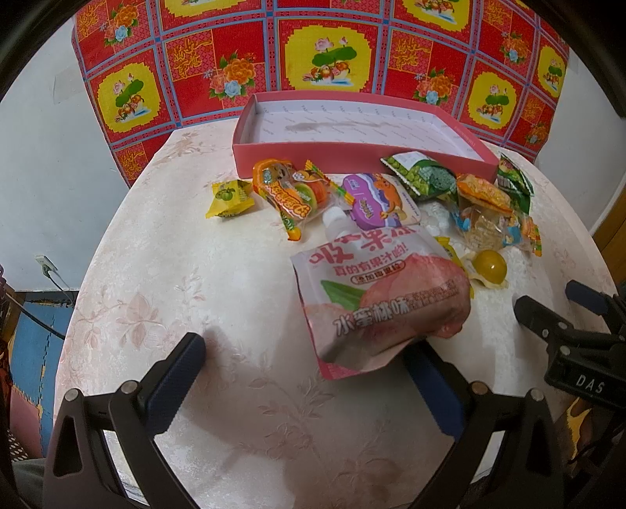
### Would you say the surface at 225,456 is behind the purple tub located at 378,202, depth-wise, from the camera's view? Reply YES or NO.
NO

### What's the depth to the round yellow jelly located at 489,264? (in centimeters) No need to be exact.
12 centimeters, roughly.

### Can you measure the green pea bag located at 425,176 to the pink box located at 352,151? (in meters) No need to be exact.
Roughly 0.06 meters in a straight line.

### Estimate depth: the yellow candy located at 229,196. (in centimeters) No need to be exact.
It's about 15 centimeters away.

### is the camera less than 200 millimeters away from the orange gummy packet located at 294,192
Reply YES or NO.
YES

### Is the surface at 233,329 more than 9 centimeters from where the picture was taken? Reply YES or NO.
YES

